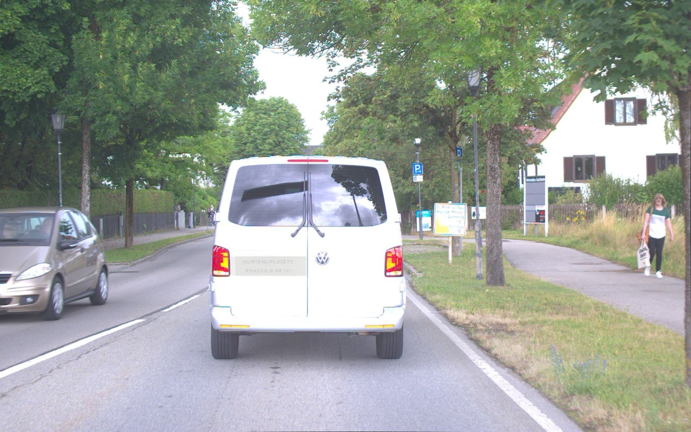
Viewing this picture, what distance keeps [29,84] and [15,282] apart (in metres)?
15.7

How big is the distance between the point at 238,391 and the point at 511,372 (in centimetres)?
264

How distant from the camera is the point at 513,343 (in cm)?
1336

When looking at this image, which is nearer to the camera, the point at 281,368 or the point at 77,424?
the point at 77,424

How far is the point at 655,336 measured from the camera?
553 inches

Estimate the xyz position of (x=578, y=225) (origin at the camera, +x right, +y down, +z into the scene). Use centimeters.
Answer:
(891, 52, 4672)

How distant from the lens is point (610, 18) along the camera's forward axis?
8676mm

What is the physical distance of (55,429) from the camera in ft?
28.1

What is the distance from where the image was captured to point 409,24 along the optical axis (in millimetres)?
21578

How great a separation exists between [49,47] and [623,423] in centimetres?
2613

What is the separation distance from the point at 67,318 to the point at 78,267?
31.1 inches

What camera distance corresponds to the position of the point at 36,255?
1737cm

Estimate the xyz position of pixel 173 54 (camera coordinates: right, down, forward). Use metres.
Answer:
(-4.75, -4.37, 34.46)

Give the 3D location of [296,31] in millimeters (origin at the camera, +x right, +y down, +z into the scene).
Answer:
(-827, -3131, 21637)

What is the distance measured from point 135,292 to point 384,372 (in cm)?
1195

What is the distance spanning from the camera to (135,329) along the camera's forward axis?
1527 cm

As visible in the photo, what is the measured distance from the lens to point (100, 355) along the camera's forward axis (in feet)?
41.2

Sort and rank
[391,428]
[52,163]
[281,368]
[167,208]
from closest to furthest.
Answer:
1. [391,428]
2. [281,368]
3. [52,163]
4. [167,208]

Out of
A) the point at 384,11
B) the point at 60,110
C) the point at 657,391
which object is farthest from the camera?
the point at 60,110

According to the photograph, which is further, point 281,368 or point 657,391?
point 281,368

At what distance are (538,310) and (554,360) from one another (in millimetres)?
5762

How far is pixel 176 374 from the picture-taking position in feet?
36.9

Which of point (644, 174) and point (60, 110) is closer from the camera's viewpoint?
point (60, 110)
